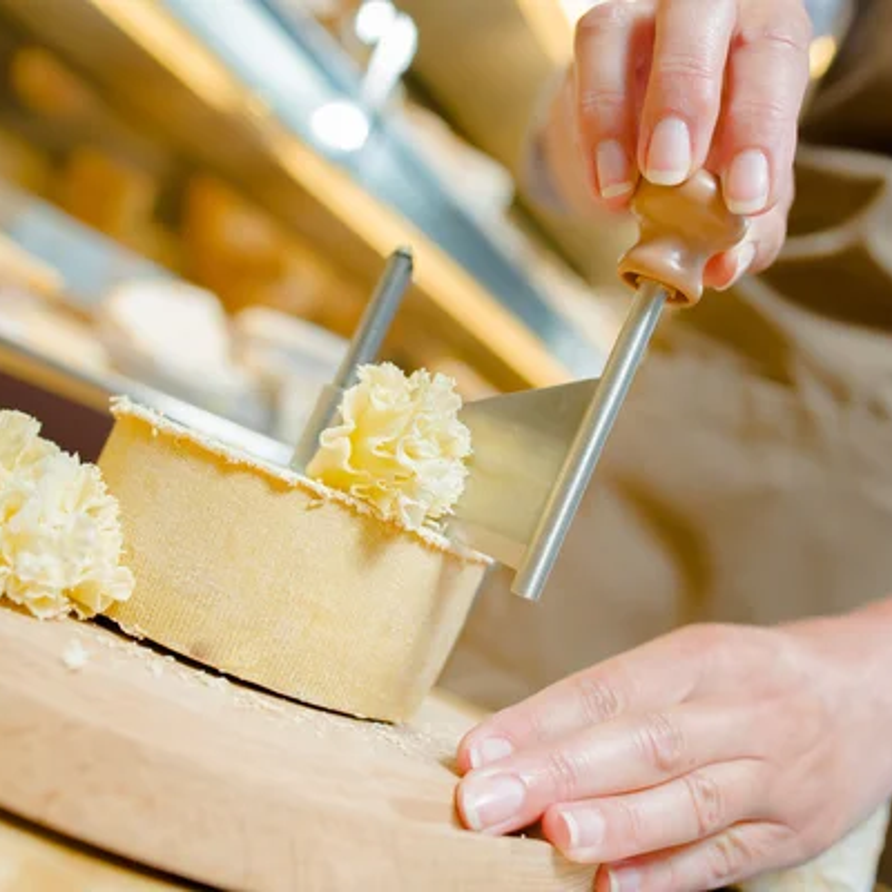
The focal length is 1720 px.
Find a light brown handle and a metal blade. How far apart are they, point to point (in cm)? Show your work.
Light brown handle: at (679, 235), depth ≈ 46.4 cm
Metal blade: at (516, 464), depth ≈ 48.4 cm
Offset across the image ≈ 7.6 cm
Depth offset = 48.4 - 46.4 = 2.0 cm
Straight-line distance = √(offset across the image² + depth offset²) = √(7.6² + 2.0²) = 7.9 cm
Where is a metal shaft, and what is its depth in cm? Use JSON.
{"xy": [589, 440], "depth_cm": 45.6}
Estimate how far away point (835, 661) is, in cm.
52.2
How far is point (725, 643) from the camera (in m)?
0.501
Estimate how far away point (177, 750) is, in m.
0.382
